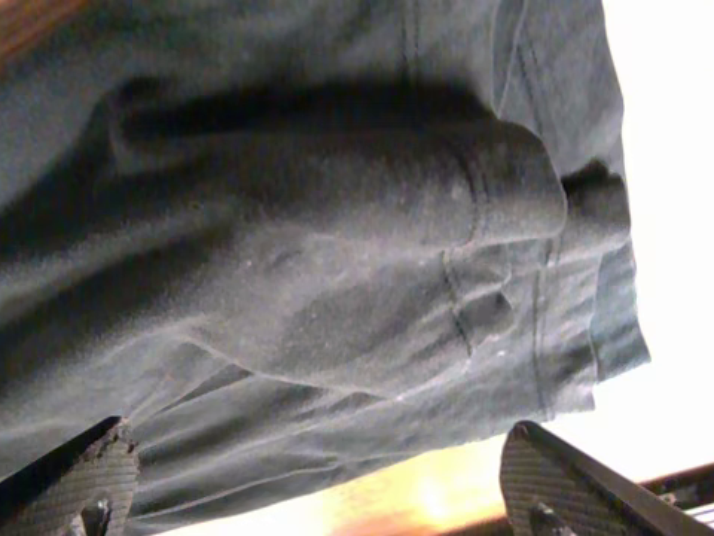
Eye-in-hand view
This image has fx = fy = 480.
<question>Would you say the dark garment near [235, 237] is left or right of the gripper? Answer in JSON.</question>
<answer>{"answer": "left"}</answer>
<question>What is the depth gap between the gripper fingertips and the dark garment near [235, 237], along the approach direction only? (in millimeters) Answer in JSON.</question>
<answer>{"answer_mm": 50}</answer>
